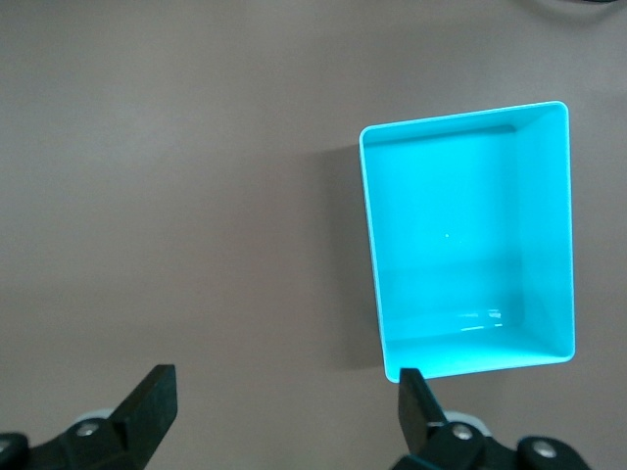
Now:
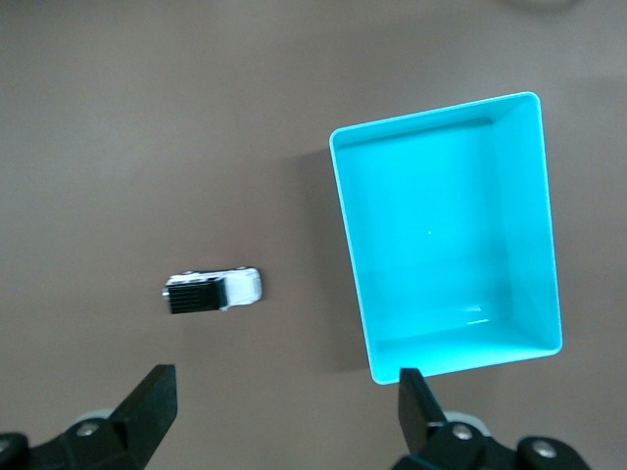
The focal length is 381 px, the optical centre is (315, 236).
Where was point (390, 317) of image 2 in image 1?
[403, 317]
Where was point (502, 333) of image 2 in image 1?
[513, 339]
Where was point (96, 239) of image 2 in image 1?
[114, 223]
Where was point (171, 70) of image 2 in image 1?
[202, 59]
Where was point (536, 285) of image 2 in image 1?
[551, 293]
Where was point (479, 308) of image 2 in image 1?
[492, 314]
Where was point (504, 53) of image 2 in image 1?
[532, 62]
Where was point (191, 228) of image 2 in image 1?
[211, 218]
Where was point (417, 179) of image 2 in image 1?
[439, 182]
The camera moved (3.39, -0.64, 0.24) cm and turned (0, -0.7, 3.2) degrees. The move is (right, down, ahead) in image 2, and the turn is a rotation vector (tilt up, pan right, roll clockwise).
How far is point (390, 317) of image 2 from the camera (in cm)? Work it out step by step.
Same point in image 1: (403, 317)
Lens distortion: small
With the camera's turn undone = (403, 317) rotated by (0, 0.7, -3.2) degrees = (412, 312)
Disparity in x = 412 - 390 = 22 px
Pixels from centre = 412 - 315 = 97 px
Depth = (focal length * move right - pixels from centre * move ahead) / disparity = (381 * 3.39 - 97 * 0.24) / 22 = (1291.59 - 23.28) / 22 = 1268.31 / 22 = 57.7 cm
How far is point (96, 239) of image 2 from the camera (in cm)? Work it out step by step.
Same point in image 1: (114, 223)
Lens distortion: small
With the camera's turn undone = (114, 223) rotated by (0, 0.7, -3.2) degrees = (120, 234)
Disparity in x = 120 - 96 = 24 px
Pixels from centre = 120 - 315 = -195 px
Depth = (focal length * move right - pixels from centre * move ahead) / disparity = (381 * 3.39 - (-195) * 0.24) / 24 = (1291.59 - (-46.8)) / 24 = 1338.39 / 24 = 55.8 cm
